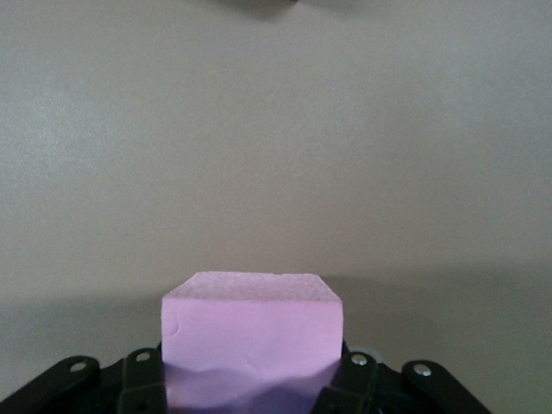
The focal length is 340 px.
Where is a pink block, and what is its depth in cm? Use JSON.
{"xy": [252, 340], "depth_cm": 10.8}
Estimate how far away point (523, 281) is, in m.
0.20
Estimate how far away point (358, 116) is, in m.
0.20
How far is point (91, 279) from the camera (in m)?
0.19
